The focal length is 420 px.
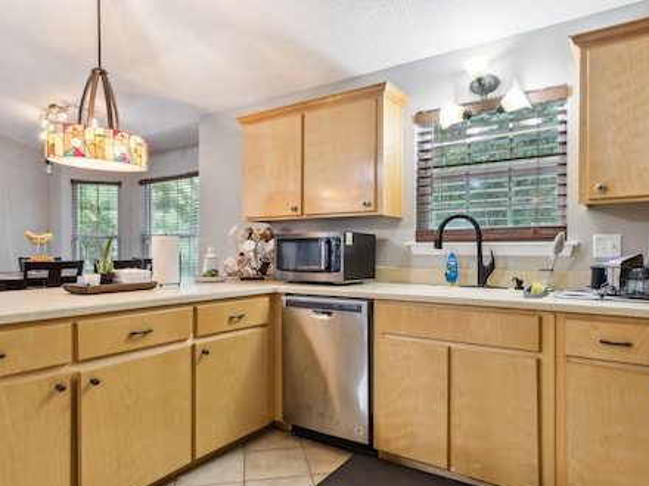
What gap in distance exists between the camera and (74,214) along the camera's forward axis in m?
5.69

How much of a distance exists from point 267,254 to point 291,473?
4.95 ft

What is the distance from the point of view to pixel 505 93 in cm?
242

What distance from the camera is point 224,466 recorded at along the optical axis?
2110 millimetres

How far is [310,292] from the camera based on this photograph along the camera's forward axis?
2.36m

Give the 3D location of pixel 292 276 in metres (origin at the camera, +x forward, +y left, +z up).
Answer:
(2.60, 0.19, -0.21)

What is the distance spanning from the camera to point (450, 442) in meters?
1.90

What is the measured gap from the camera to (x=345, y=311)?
7.26ft

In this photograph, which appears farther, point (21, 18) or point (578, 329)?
point (21, 18)

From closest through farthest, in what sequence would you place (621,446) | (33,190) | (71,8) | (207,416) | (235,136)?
(621,446) < (207,416) < (71,8) < (235,136) < (33,190)

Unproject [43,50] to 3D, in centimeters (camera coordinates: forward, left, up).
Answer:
(311, 201, 137)

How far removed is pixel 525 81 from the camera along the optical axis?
2.37m

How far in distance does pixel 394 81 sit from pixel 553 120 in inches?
40.2

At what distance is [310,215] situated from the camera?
2.88 m

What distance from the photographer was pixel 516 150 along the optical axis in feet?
7.89

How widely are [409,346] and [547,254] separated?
0.93 m

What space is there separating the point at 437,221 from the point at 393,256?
0.37 m

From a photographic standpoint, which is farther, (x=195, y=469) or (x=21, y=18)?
(x=21, y=18)

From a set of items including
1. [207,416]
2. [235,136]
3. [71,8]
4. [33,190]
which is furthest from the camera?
[33,190]

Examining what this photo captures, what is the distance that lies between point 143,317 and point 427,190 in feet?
5.92

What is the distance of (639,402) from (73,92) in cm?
448

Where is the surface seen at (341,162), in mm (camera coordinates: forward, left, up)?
(2715, -110, 508)

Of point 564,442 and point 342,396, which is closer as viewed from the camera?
point 564,442
